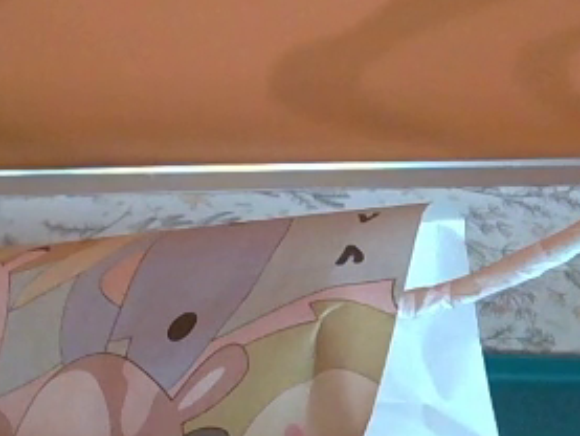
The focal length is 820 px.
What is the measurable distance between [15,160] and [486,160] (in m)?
0.317

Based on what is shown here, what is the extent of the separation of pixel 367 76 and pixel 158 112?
0.132m

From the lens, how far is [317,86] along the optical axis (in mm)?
520

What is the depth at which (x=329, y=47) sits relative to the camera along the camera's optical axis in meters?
0.503

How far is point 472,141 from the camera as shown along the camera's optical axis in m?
0.581

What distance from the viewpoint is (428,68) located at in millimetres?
531

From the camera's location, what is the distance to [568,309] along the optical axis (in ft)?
1.558

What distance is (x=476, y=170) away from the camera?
0.565m

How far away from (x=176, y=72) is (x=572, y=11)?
0.831 feet

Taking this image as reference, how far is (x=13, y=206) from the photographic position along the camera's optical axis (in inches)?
17.99

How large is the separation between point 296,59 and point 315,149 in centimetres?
7.1

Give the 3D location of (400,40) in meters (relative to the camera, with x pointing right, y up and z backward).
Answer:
(0.068, 0.108, -0.512)

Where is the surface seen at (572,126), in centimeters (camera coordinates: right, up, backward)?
(20.4, 6.5, -59.6)

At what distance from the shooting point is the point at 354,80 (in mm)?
524

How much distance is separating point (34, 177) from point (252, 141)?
0.138m

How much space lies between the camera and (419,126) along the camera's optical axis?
0.561m

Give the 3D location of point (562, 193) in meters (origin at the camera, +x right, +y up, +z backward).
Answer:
(0.183, 0.016, -0.553)
